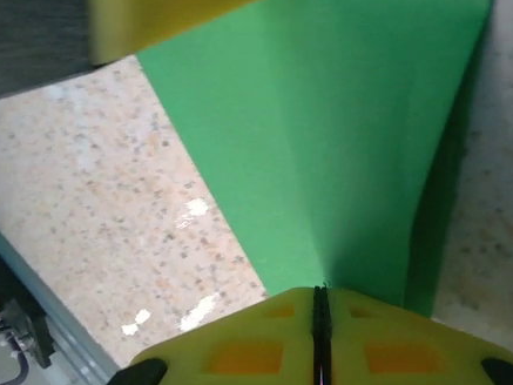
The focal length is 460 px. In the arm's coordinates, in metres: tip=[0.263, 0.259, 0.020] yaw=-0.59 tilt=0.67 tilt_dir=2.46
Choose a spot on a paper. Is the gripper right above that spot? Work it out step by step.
Paper: at (372, 88)
Where the gripper would land: (349, 284)
Offset right in the picture ≈ 0.004 m
Offset up in the picture ≈ 0.045 m
Picture right, in the arm's axes = (cos(yaw), sin(yaw)) = (cos(-0.59), sin(-0.59)) = (0.831, -0.556)
Picture up, in the arm's axes = (-sin(yaw), cos(yaw)) = (0.556, 0.831)
Move = offset right × picture right + offset up × picture up = 0.004 × (0.831, -0.556) + 0.045 × (0.556, 0.831) = (0.028, 0.035) m
Goal = tip + move = (0.263, 0.259) + (0.028, 0.035) = (0.291, 0.294) m
Distance to move = √(0.028² + 0.035²) = 0.045 m
Lined up (within 0.02 m)? 0.045 ≥ 0.02, so no
